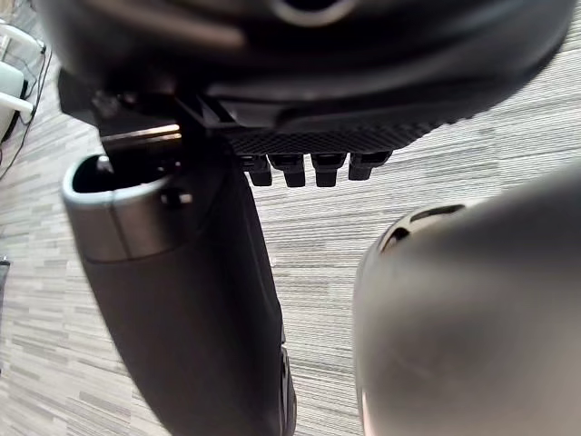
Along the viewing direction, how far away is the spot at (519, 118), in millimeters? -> 506 mm
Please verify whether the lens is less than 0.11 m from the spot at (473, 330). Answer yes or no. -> no
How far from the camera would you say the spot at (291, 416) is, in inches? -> 3.7 in
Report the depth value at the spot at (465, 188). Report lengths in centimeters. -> 53.0 cm
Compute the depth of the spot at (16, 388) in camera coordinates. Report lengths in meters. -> 1.162 m
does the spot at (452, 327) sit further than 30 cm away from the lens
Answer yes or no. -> no
